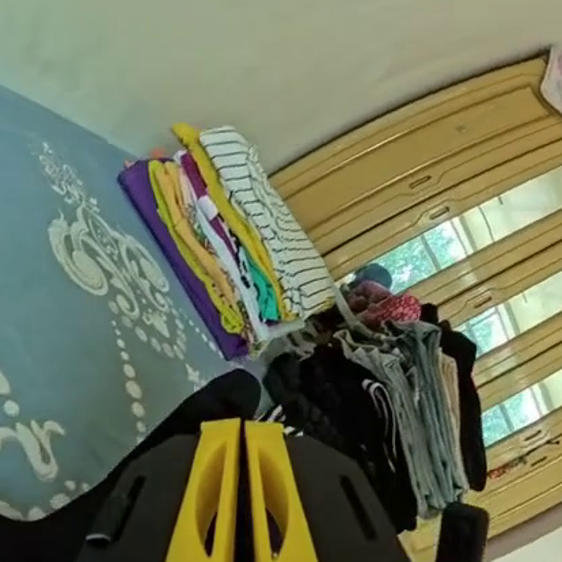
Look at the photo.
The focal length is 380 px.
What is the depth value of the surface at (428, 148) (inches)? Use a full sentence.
The distance from the camera to the surface at (428, 148) is 53.3 in.
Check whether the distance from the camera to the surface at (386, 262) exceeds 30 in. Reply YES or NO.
YES
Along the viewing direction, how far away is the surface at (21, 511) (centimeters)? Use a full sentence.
In camera coordinates, the surface at (21, 511) has a depth of 13.6 cm.
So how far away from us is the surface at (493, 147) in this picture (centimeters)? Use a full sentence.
The camera sees the surface at (493, 147) at a depth of 133.2 cm.
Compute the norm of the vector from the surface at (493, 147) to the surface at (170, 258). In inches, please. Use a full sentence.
The vector from the surface at (493, 147) to the surface at (170, 258) has a length of 51.2 in.
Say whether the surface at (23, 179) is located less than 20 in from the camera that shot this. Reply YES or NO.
YES
